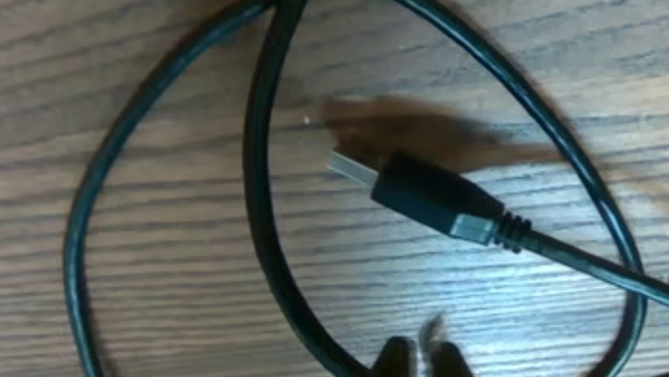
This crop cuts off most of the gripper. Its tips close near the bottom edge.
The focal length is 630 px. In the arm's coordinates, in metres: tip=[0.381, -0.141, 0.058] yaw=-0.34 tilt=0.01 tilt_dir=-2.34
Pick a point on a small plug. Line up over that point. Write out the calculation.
Small plug: pixel (427, 193)
Where the gripper would land: (423, 207)
Error right in the image: about 0.001 m
Error up in the image: about 0.003 m
Image right, in the arm's axes = (cos(yaw), sin(yaw)) = (cos(-0.34), sin(-0.34)) = (0.943, -0.333)
Image up, in the arm's axes = (-sin(yaw), cos(yaw)) = (0.333, 0.943)
Move = error right * image right + error up * image up = 0.001 * (0.943, -0.333) + 0.003 * (0.333, 0.943) = (0.002, 0.002) m
New position = tip + move = (0.381, -0.141) + (0.002, 0.002) = (0.383, -0.139) m
Distance to move = sqrt(0.002^2 + 0.002^2) = 0.003 m
Lined up to begin with (within 0.02 m)? 0.003 < 0.02, so yes
